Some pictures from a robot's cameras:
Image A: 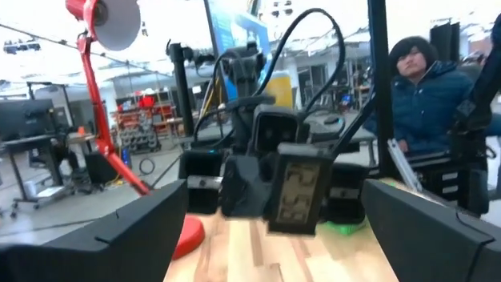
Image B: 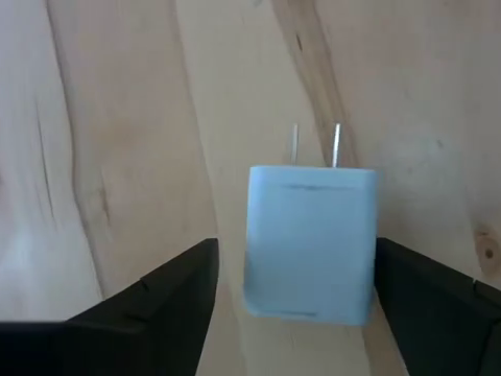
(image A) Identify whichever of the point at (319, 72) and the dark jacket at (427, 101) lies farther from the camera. the point at (319, 72)
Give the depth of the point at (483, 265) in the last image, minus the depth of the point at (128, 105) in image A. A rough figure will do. -5.0 m
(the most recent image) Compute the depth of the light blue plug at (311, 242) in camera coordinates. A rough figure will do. around 0.1 m
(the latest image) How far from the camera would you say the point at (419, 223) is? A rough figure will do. around 0.1 m
